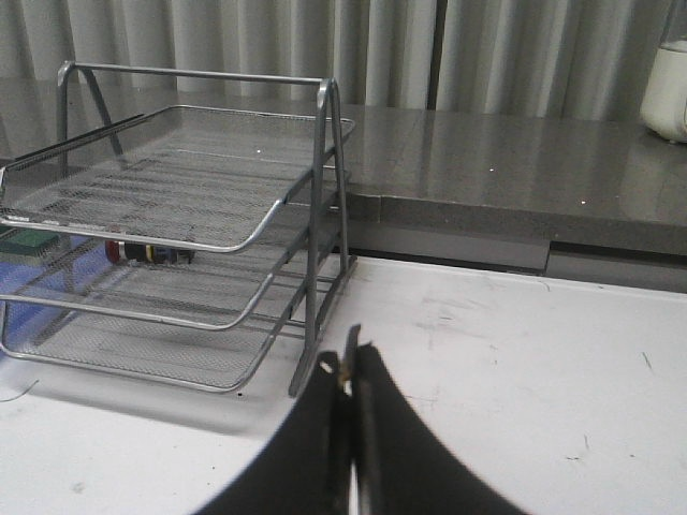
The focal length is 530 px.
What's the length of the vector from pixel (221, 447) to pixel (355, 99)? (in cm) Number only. 106.2
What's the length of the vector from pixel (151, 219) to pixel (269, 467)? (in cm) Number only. 42.0
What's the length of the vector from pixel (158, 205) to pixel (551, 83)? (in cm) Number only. 102.4
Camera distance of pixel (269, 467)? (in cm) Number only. 7.2
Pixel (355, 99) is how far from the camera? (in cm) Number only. 134.1
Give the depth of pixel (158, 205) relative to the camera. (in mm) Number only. 491
